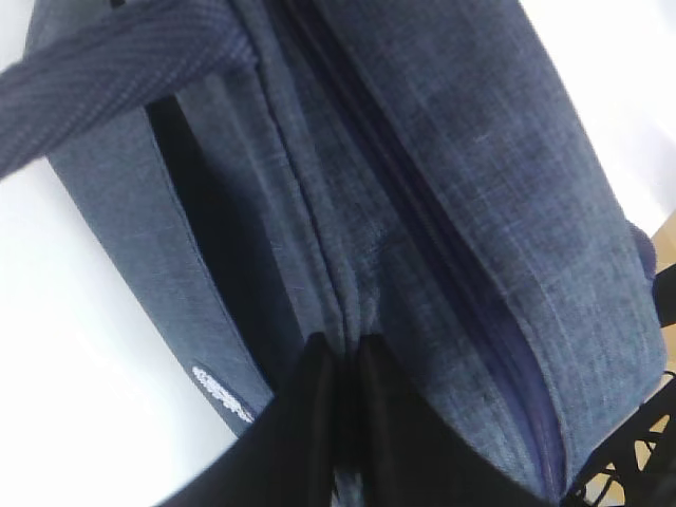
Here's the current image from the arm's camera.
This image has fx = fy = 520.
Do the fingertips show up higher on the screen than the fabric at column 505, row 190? no
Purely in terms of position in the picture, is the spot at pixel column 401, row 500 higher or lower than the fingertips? lower
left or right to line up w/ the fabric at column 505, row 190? right
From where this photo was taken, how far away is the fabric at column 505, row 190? 4 inches
